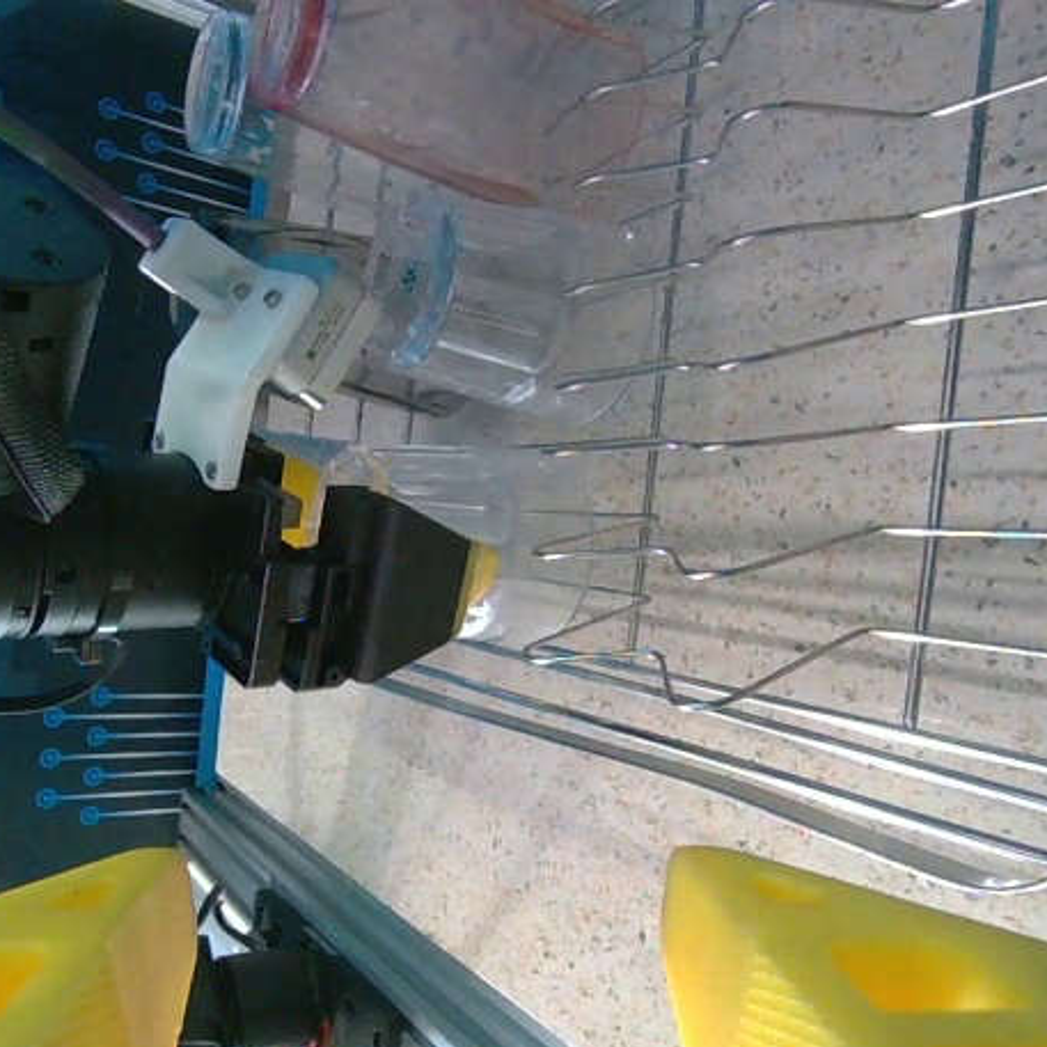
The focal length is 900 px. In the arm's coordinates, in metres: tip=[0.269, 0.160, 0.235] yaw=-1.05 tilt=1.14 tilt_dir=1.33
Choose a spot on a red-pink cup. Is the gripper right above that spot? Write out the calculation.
Red-pink cup: pixel (411, 92)
Going straight down, the gripper lands: right of the image
Offset right in the image ≈ -0.158 m
Offset up in the image ≈ 0.251 m
Image right, in the arm's axes = (cos(yaw), sin(yaw)) = (cos(-1.05), sin(-1.05)) = (0.498, -0.867)
Image up, in the arm's axes = (-sin(yaw), cos(yaw)) = (0.867, 0.498)
Move = offset right · image right + offset up · image up = -0.158 · (0.498, -0.867) + 0.251 · (0.867, 0.498) = (0.139, 0.262) m
New position = tip + move = (0.269, 0.160) + (0.139, 0.262) = (0.408, 0.422) m
Length of the move = √(0.139² + 0.262²) = 0.297 m
Lined up (within 0.02 m)? 0.297 ≥ 0.02, so no
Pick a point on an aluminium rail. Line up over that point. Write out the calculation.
Aluminium rail: pixel (434, 974)
Going straight down, the gripper lands: right of the image
Offset right in the image ≈ -0.352 m
Offset up in the image ≈ -0.103 m
Image right, in the arm's axes = (cos(yaw), sin(yaw)) = (cos(-1.05), sin(-1.05)) = (0.498, -0.867)
Image up, in the arm's axes = (-sin(yaw), cos(yaw)) = (0.867, 0.498)
Move = offset right · image right + offset up · image up = -0.352 · (0.498, -0.867) + (-0.103) · (0.867, 0.498) = (-0.265, 0.254) m
New position = tip + move = (0.269, 0.160) + (-0.265, 0.254) = (0.004, 0.414) m
Length of the move = √((-0.265)² + 0.254²) = 0.367 m
Lined up already (within 0.02 m)? 0.367 ≥ 0.02, so no
